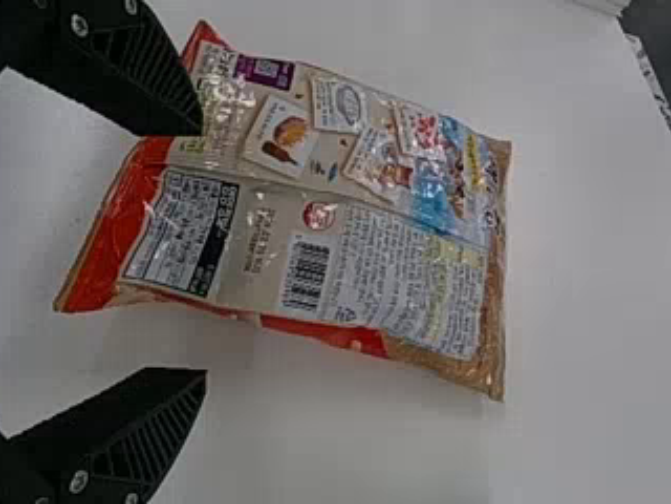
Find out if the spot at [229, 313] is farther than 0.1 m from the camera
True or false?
true
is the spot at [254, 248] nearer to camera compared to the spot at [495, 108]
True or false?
true
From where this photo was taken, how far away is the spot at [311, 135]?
0.232 m
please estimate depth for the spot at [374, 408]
0.241 m
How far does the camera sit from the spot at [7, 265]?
0.224 m
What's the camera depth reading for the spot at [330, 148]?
0.232 m
